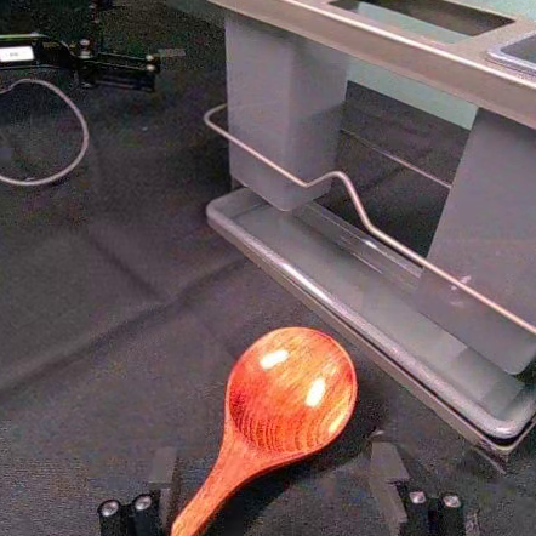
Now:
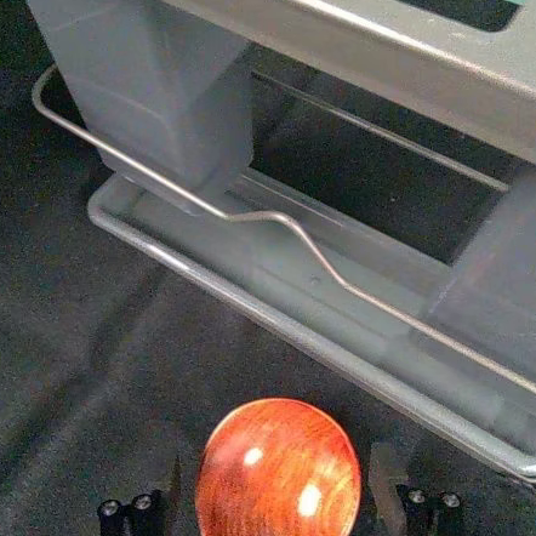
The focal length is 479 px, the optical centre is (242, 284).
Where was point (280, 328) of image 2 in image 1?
[321, 304]
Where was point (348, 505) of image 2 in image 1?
[342, 412]
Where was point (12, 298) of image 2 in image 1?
[136, 253]
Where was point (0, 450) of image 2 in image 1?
[97, 335]
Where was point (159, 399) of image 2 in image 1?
[218, 333]
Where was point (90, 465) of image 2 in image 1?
[156, 359]
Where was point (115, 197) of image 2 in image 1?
[227, 206]
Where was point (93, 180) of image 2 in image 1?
[213, 201]
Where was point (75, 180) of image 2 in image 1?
[201, 198]
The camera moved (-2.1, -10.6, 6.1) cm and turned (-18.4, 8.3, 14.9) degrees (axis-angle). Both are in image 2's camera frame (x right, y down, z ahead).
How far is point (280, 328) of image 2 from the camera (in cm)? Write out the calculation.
In image 1: (321, 304)
Lens distortion: small
Corrected for the turn = (321, 304) rotated by (18.4, -8.3, -14.9) degrees = (235, 136)
Shift in y = 136 - 328 = -192 px
Pixels from centre = 136 - 284 = -148 px
Depth = (focal length × move down - pixels from centre × move ahead) / shift = (479 × (-10.6) - (-148) × 6.1) / (-192) = (-5077.4 - (-902.8)) / (-192) = -4174.6 / (-192) = 21.7 cm
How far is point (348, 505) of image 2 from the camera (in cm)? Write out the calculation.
In image 1: (342, 412)
Lens distortion: small
Corrected for the turn = (342, 412) rotated by (18.4, -8.3, -14.9) degrees = (278, 236)
Shift in y = 236 - 505 = -269 px
Pixels from centre = 236 - 284 = -48 px
Depth = (focal length × move down - pixels from centre × move ahead) / shift = (479 × (-10.6) - (-48) × 6.1) / (-269) = (-5077.4 - (-292.8)) / (-269) = -4784.6 / (-269) = 17.8 cm
